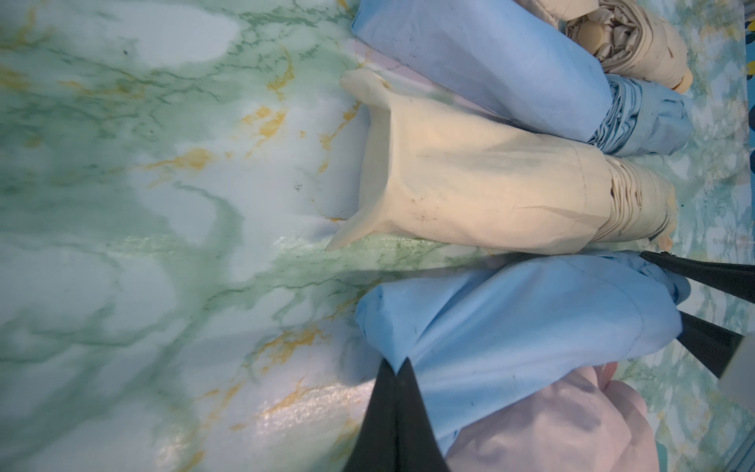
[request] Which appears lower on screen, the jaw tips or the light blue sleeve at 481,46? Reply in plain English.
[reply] In the photo, the jaw tips appear lower than the light blue sleeve at 481,46.
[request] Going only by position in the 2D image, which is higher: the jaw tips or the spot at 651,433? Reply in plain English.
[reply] In the 2D image, the jaw tips appear higher than the spot at 651,433.
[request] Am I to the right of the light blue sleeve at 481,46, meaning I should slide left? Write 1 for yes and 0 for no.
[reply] 0
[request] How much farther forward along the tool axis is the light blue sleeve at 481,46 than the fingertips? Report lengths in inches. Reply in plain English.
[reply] Only counting the approach direction, the light blue sleeve at 481,46 is forward of the fingertip plane by 3.0 inches.
